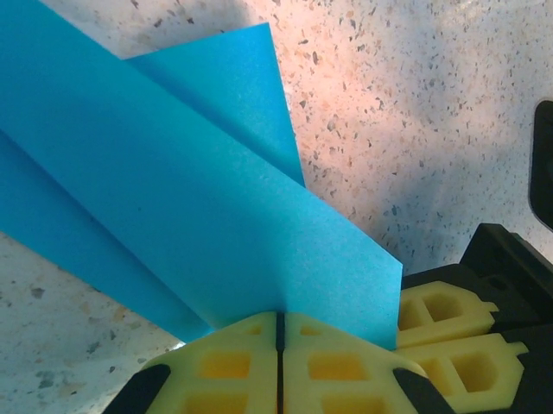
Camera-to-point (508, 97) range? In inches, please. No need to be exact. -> 8 inches.
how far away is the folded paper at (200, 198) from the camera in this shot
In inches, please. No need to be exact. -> 3 inches.
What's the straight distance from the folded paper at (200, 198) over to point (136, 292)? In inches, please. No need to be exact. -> 1 inch.
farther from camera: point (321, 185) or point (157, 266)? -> Point (321, 185).
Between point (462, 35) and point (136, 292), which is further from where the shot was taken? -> Point (462, 35).
